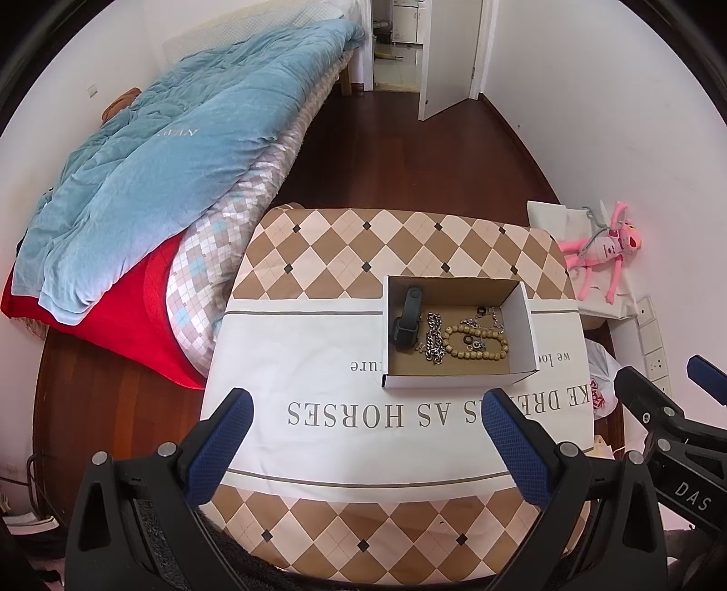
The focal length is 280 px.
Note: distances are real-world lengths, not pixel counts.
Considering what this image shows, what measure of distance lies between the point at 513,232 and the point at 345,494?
494 millimetres

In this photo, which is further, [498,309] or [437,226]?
[437,226]

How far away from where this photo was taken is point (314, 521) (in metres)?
0.26

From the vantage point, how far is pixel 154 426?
702 millimetres

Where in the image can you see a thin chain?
(488,316)

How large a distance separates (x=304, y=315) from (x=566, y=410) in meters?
0.41

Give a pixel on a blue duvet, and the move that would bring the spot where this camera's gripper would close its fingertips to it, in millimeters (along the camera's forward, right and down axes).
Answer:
[159,172], offset (205, -351, -266)

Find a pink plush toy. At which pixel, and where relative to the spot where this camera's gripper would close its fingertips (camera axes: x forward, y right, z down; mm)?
[600,250], offset (514, 749, -223)

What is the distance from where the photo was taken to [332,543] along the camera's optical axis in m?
0.25

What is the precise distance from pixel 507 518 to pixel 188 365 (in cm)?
58.5

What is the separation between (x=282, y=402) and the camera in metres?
0.33

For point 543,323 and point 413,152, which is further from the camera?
point 413,152

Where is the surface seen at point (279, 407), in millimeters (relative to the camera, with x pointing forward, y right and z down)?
(329, -110, 126)

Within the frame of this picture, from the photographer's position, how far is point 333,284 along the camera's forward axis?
40.7 cm

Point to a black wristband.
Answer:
(406,318)

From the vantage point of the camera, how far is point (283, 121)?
0.53m

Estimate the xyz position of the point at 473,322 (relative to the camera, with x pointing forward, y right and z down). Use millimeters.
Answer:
(370, 150, 19)

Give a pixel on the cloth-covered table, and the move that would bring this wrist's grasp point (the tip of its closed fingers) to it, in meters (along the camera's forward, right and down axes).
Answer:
(318, 354), offset (0.229, -0.062, 0.025)

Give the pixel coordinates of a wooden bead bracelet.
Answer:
(475, 345)

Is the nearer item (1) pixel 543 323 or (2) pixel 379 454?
(2) pixel 379 454

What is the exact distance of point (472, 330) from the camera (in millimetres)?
359

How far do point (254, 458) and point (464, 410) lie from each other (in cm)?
27.3

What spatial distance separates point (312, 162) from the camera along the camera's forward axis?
4.143ft
